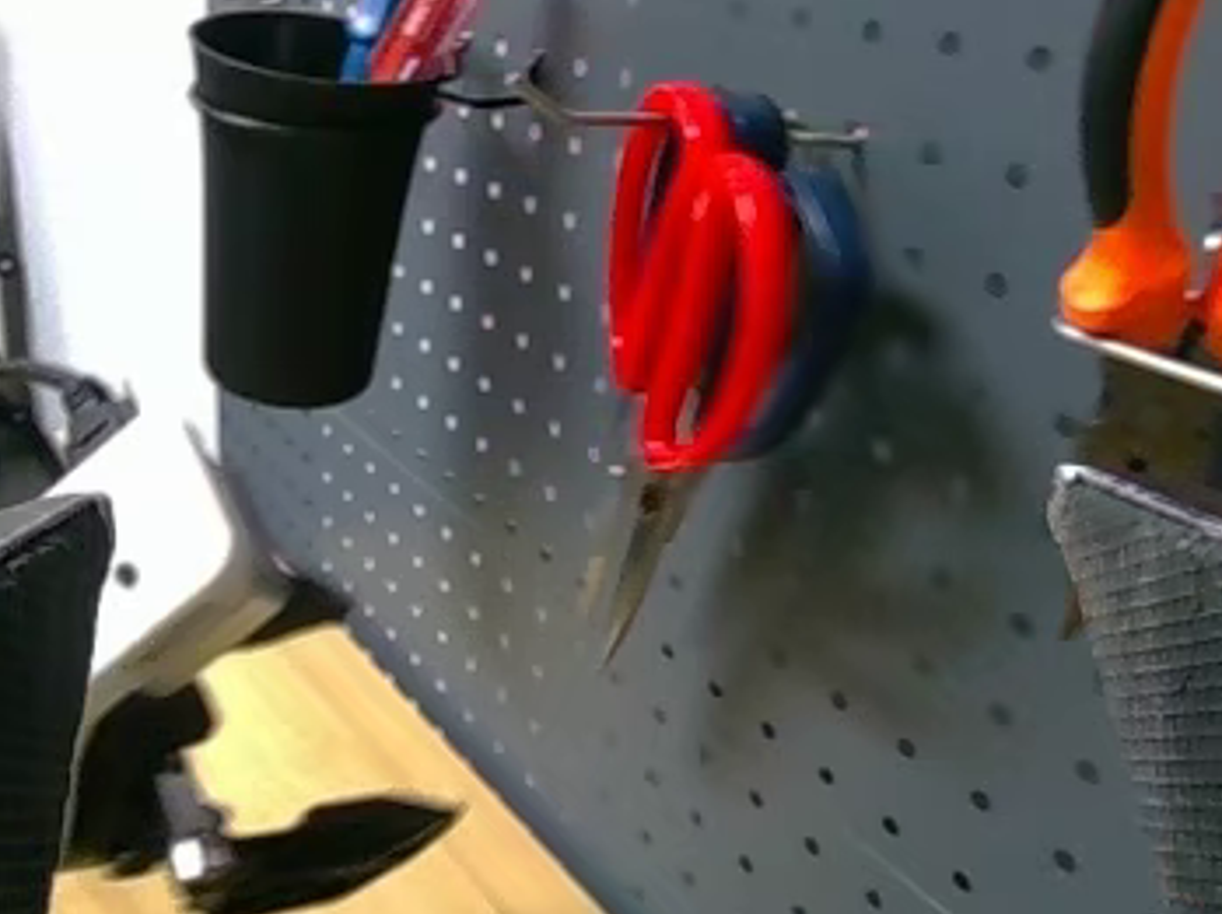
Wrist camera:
**Question:** If a scanner read the photo column by column starting from the right, which would it reach first: the black cup or the scissors? Format: JSON
**Answer:** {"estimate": "the scissors"}

**Question:** After rotating the frame by 180°, which direction from the black cup, right or left, would you look to find the scissors? Format: JSON
**Answer:** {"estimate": "left"}

